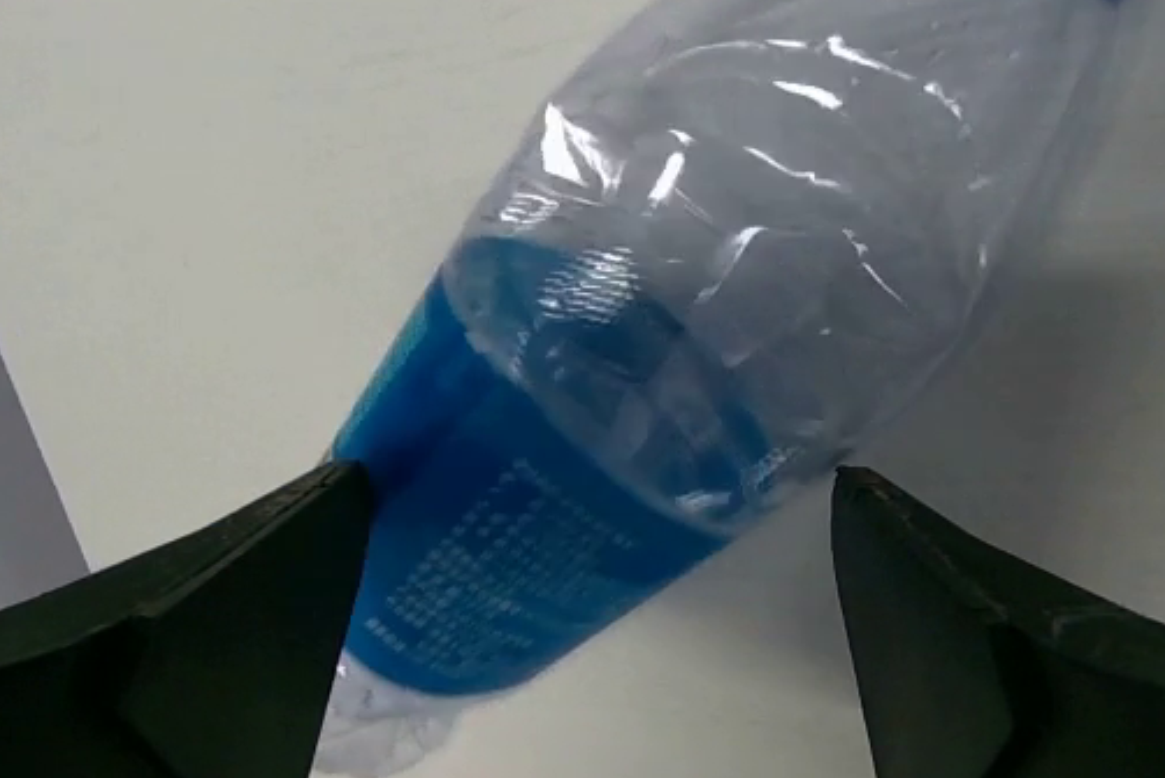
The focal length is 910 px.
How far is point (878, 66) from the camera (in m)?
0.146
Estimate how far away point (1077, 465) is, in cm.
15.4
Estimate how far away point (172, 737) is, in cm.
8.7
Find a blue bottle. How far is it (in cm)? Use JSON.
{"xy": [743, 235], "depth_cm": 15.2}
